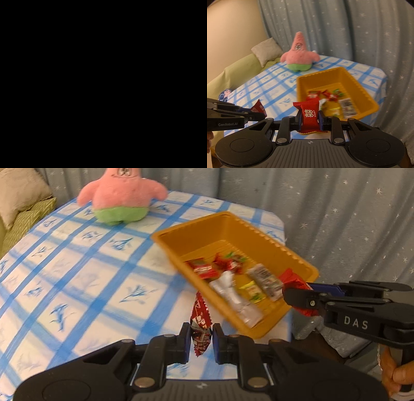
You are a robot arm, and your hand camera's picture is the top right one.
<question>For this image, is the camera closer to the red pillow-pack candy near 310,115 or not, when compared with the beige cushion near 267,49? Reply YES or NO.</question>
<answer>YES</answer>
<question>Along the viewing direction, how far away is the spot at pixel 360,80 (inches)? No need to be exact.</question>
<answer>16 inches</answer>
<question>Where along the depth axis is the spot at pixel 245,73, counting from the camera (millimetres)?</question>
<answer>1244 millimetres</answer>
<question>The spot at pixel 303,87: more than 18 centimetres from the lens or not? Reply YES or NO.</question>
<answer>YES</answer>
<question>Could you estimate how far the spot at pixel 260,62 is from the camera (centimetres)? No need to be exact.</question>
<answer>127 centimetres</answer>
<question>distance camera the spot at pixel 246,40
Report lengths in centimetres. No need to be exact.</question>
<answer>126 centimetres</answer>
